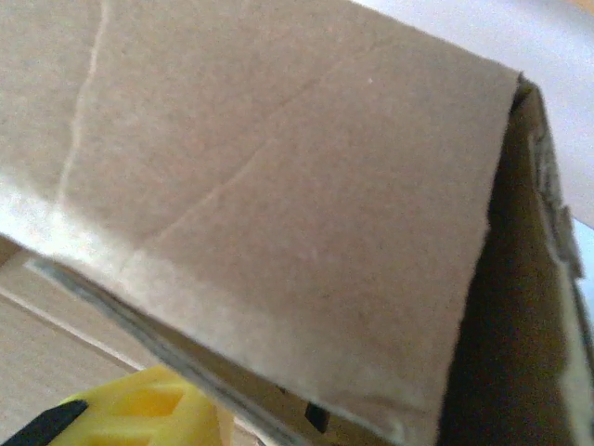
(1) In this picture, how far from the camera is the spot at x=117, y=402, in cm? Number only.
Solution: 6.4
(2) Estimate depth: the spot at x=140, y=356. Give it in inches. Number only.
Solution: 6.4
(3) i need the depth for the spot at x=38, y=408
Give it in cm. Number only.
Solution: 14.7
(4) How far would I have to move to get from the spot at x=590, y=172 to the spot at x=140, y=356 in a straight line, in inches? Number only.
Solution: 10.5
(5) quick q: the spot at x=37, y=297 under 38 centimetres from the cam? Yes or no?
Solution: yes
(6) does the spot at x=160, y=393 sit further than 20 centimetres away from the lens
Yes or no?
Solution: no
